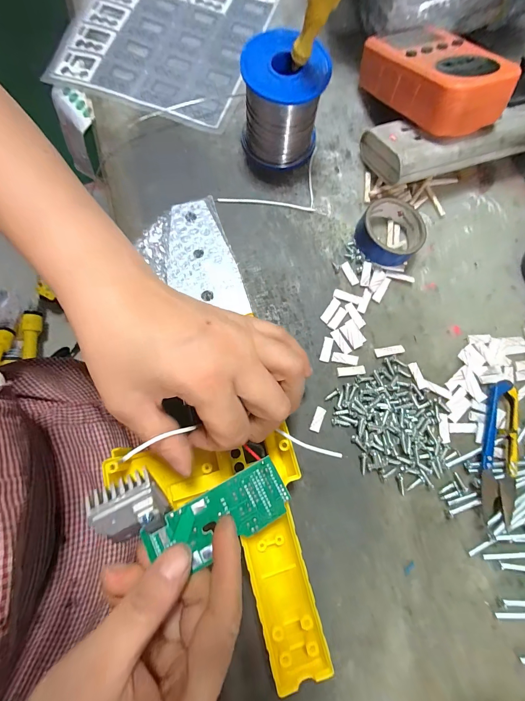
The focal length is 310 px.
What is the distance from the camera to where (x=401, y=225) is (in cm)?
26.3

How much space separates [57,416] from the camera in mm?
316

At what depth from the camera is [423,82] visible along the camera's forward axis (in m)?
0.224

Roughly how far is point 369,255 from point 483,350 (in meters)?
0.117

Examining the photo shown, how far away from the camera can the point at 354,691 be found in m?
0.193

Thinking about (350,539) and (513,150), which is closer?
(350,539)

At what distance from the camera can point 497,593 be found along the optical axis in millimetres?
207

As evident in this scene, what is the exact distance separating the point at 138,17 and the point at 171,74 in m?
0.075

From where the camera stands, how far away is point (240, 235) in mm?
260

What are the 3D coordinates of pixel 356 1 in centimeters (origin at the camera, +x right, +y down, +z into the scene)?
(9.7, -35.9, 31.4)

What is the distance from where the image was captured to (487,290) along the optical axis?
25.5 centimetres

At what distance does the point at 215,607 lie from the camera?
0.144 m

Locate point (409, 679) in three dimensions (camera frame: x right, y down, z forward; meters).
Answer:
(0.094, 0.210, 0.196)

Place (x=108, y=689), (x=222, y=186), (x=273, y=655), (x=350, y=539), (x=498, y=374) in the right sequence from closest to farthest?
(x=108, y=689), (x=273, y=655), (x=350, y=539), (x=498, y=374), (x=222, y=186)

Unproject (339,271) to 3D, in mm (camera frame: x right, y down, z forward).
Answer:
(64, -66, 253)

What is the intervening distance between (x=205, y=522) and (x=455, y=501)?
0.173m

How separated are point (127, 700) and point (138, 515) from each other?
0.067 meters

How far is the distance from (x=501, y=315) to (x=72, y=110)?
42.4 cm

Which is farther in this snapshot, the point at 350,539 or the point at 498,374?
the point at 498,374

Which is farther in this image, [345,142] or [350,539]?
[345,142]

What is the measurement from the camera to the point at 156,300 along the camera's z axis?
163 millimetres

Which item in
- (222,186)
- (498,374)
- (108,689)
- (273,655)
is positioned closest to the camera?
(108,689)

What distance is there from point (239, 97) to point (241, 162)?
6.6 centimetres
